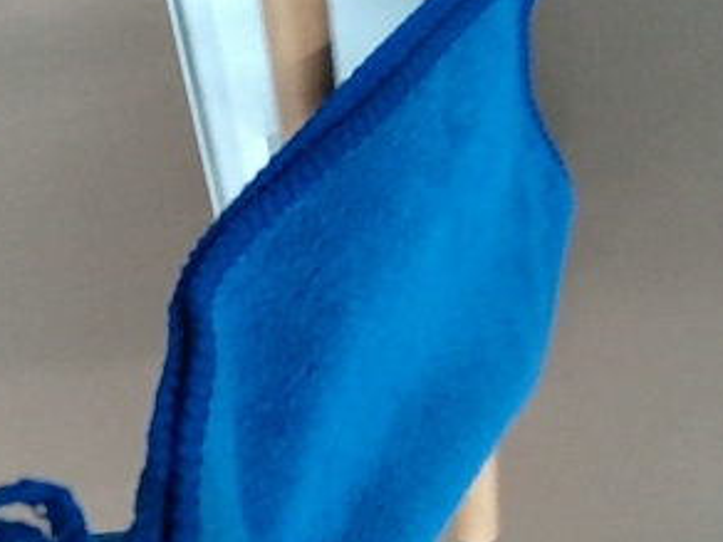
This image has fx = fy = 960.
<question>What is the distance between the camera and the surface at x=60, y=342? Answer in a sentence.</question>
<answer>The depth is 38.9cm.</answer>
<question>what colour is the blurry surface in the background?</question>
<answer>greyish brown</answer>
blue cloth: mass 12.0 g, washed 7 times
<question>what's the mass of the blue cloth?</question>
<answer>12.0 g</answer>
<question>The surface at x=87, y=454 is it farther from camera than the towel at x=370, y=379? (yes/no)</question>
<answer>yes</answer>
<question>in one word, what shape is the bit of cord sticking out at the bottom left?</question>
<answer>loop</answer>
<question>depth of the surface at x=449, y=288
Tell me briefly.</question>
<answer>Approximately 21.9cm.</answer>
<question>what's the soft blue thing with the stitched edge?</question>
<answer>a piece of cloth</answer>
